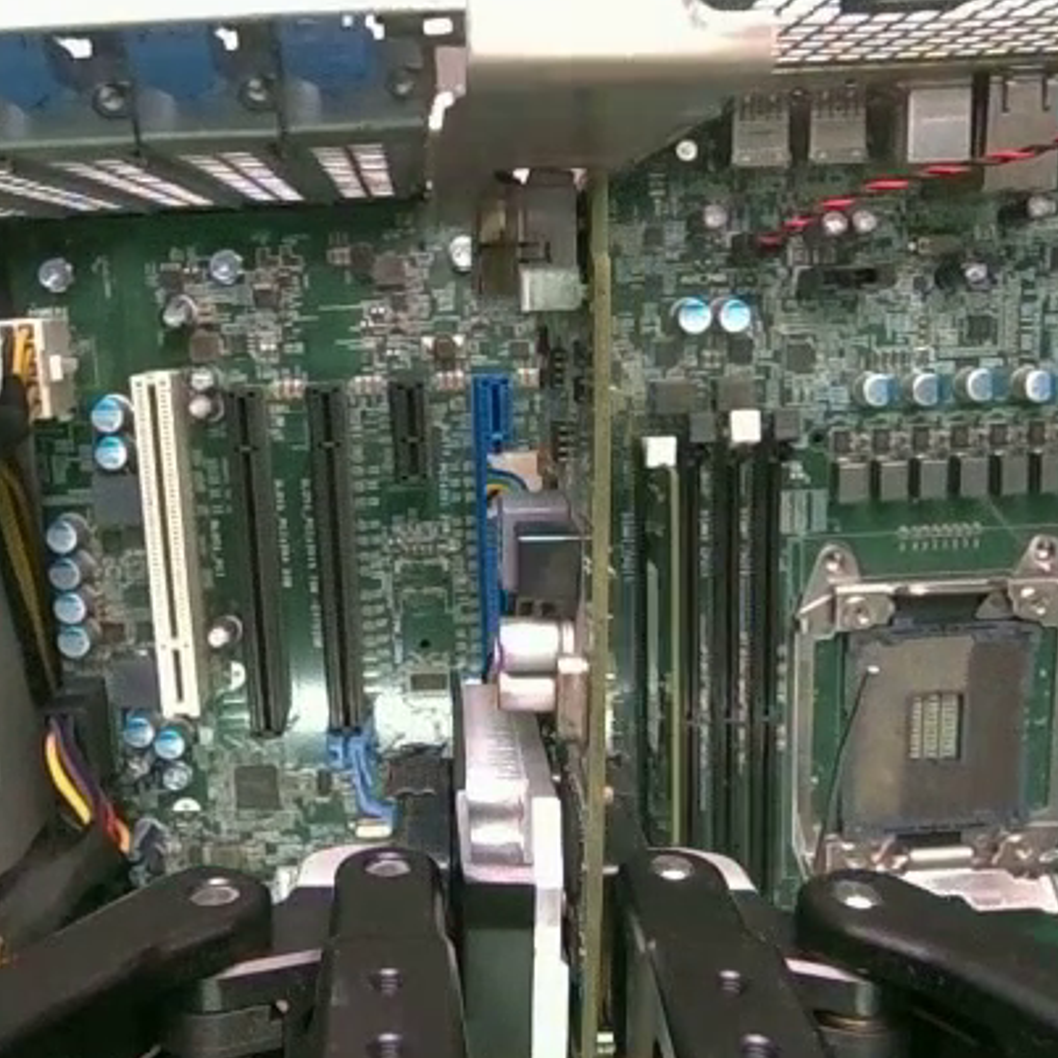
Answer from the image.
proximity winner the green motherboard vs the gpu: The gpu.
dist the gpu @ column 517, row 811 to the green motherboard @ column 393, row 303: 15.9 cm.
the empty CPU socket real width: 4.6 cm.
